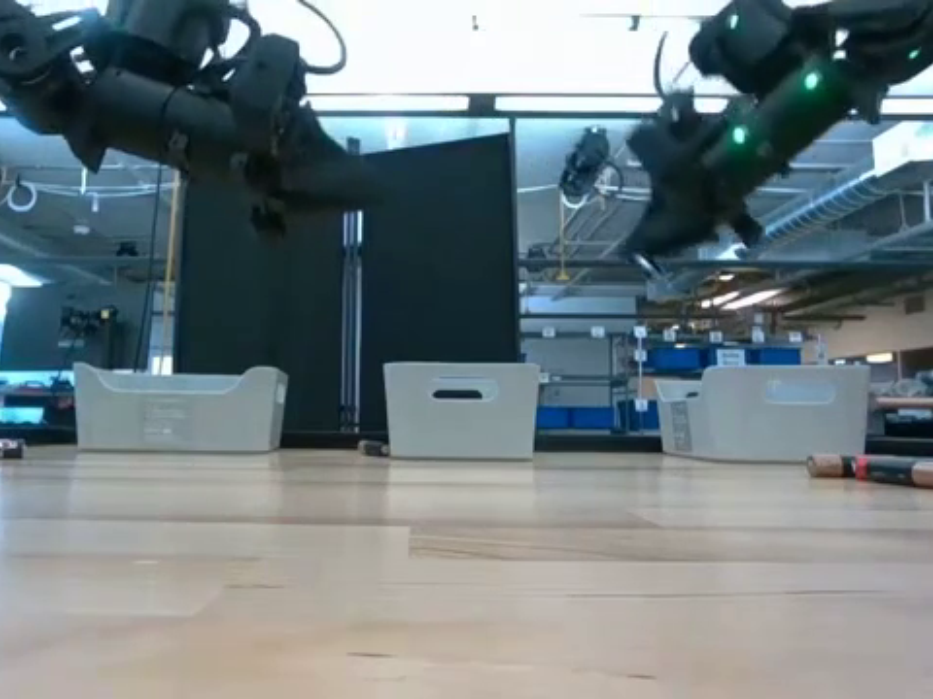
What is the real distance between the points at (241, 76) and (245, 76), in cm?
0.2
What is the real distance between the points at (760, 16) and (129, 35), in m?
0.482
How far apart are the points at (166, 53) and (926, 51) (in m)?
0.546
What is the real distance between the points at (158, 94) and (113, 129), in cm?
3.9
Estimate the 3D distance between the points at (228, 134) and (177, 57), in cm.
8.0
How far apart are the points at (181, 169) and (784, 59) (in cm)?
47.6
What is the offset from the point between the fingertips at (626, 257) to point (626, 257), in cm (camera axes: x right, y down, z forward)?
-0.4, 0.2, -1.2
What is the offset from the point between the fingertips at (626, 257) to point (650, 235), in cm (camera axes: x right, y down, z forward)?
0.8, -1.4, -3.6
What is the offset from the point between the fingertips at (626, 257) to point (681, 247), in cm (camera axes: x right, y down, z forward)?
4.1, -0.5, -2.3
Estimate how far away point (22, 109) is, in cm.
42.2
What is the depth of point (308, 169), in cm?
42.7
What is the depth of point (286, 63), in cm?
37.2
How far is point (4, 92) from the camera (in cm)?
40.4
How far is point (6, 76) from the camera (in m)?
0.404
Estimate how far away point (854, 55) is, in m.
0.480
